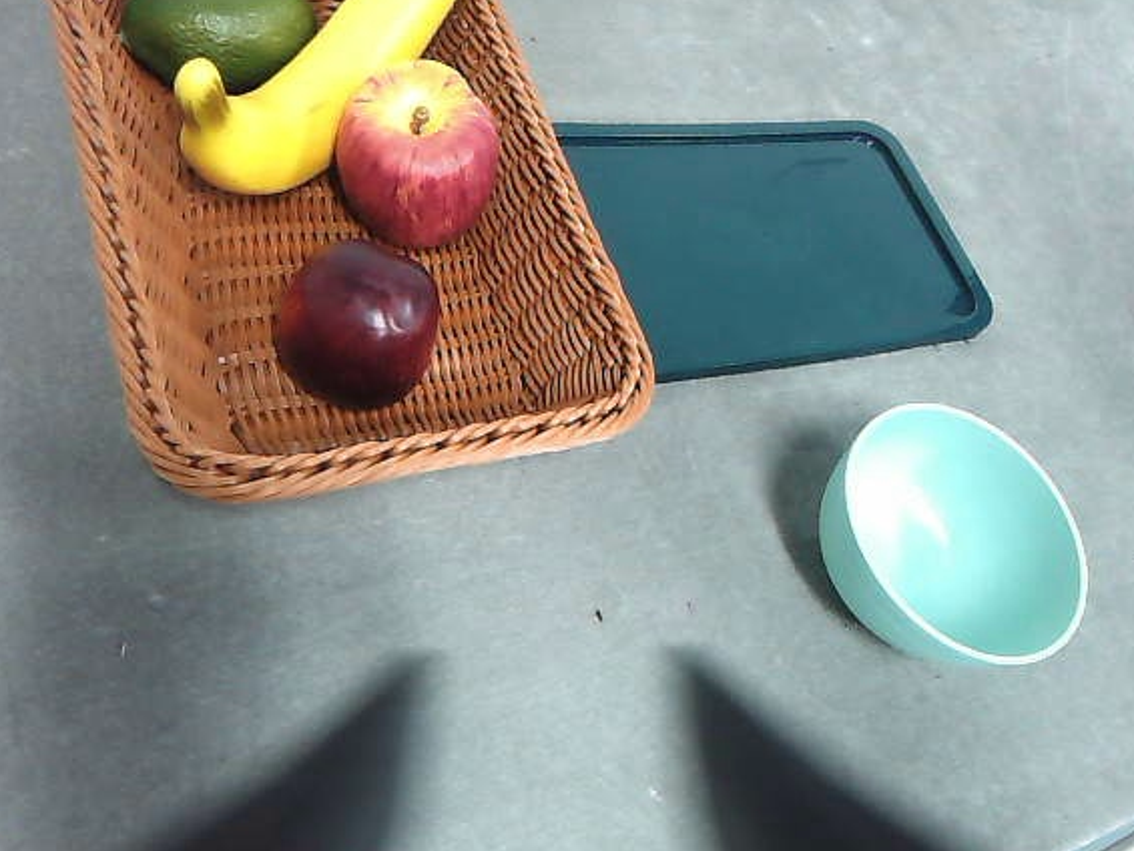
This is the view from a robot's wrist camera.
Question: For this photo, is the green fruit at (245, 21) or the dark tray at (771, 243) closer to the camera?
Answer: the green fruit

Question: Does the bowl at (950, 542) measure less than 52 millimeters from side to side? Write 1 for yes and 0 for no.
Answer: 0

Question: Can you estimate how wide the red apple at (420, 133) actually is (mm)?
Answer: 68 millimeters

